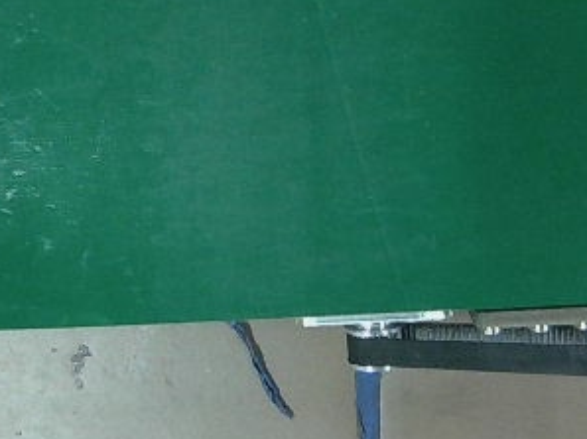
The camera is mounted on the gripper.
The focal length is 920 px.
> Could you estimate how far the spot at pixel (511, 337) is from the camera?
30.0 centimetres or so.
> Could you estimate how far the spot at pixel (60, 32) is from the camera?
28.8 centimetres or so.
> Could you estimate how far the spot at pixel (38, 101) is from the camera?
29.2 centimetres or so.
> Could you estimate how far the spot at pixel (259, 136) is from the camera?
28.8 centimetres or so.
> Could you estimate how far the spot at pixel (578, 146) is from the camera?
28.1 centimetres or so.
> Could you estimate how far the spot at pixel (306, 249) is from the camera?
29.0 centimetres or so.
